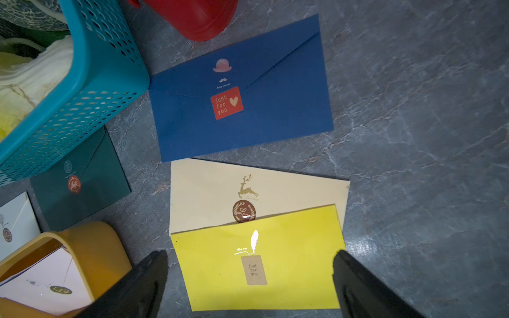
Centering the tool tip on the navy envelope at (x=275, y=118) calls for a sideways translation of 2.7 cm to the right.
From the lens, the navy envelope at (x=275, y=118) is about 19.9 cm away.
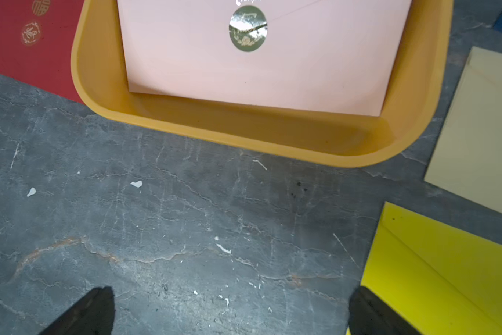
Centering the tool tip on the orange-yellow storage box at (x=228, y=125) calls for a sideways translation of 0.3 cm to the left.
From the lens, the pink envelope at (x=265, y=65) is about 19.6 cm away.
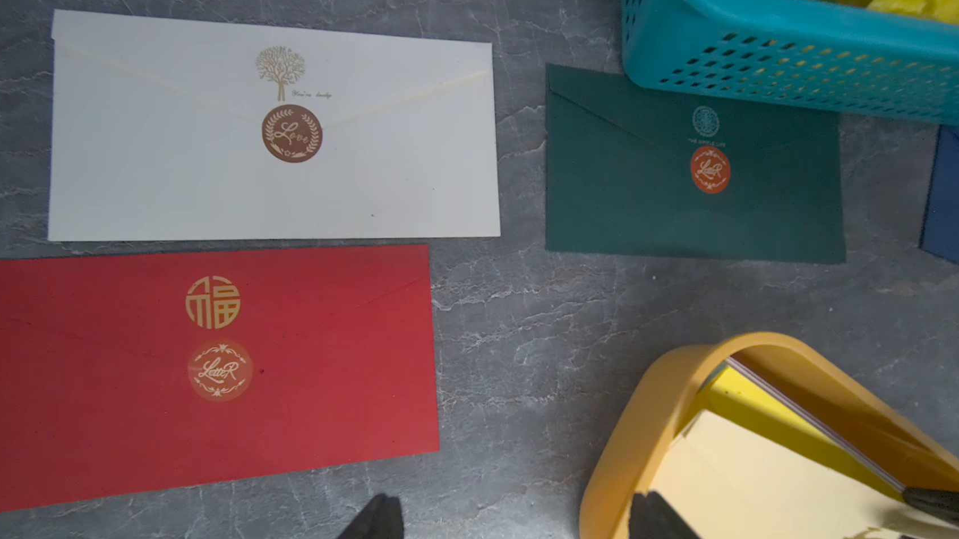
Centering the tool tip on the red envelope at (x=209, y=375) calls for a sideways translation of 15.6 cm to the left.
From the lens, the red envelope at (x=209, y=375) is about 19.5 cm away.
